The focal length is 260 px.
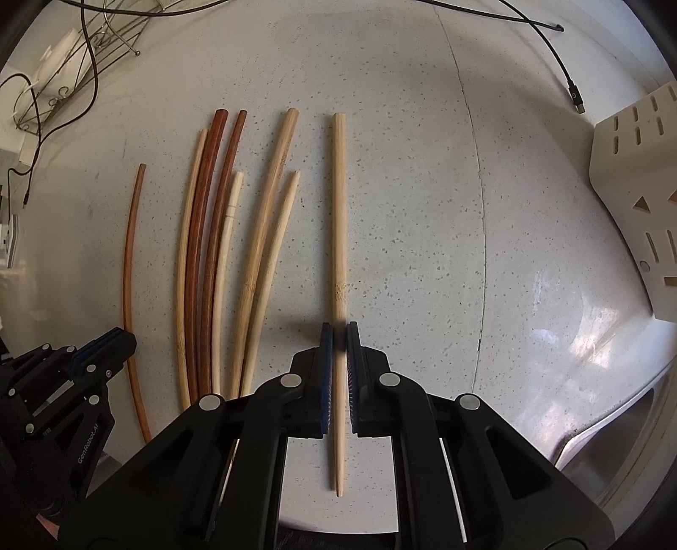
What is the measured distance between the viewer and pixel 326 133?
0.128 m

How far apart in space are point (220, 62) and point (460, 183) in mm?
186

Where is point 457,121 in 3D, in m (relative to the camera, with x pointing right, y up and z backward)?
(0.070, 0.084, -0.122)

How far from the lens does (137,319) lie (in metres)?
0.141

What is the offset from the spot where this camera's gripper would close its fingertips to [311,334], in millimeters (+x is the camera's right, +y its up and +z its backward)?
(-14, 2, -2)

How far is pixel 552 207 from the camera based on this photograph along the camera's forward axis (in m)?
0.118

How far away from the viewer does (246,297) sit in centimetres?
12.8

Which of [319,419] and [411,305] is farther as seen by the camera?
[411,305]

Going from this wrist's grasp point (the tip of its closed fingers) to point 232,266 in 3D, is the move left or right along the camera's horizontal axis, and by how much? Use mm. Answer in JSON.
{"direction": "left", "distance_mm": 57}

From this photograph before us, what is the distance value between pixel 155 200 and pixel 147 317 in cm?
7.9

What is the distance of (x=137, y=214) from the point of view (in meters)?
0.139

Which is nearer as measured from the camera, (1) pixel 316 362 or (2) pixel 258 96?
(1) pixel 316 362

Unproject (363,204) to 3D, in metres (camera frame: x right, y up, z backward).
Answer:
(0.013, 0.031, -0.127)

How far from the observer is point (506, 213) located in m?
0.121

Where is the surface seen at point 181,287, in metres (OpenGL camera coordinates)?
(-0.090, -0.011, -0.132)

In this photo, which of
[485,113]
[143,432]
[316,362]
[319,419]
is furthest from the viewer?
[143,432]

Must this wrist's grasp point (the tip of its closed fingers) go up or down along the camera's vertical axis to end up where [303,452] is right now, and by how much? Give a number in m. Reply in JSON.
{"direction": "down", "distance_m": 0.080}

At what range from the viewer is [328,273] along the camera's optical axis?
0.425 ft

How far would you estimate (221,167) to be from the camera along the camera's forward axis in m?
0.134

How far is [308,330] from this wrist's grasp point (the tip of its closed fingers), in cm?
1.6

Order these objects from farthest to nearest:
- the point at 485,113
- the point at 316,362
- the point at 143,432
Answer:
the point at 143,432 → the point at 485,113 → the point at 316,362

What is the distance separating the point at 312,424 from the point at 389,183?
11.2cm

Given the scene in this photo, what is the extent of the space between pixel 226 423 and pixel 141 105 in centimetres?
23.8

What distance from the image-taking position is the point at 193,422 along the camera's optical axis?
5.5 cm

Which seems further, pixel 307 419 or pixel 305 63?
pixel 305 63

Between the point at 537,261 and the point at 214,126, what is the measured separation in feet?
0.684

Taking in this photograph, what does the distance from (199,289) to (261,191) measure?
0.217ft
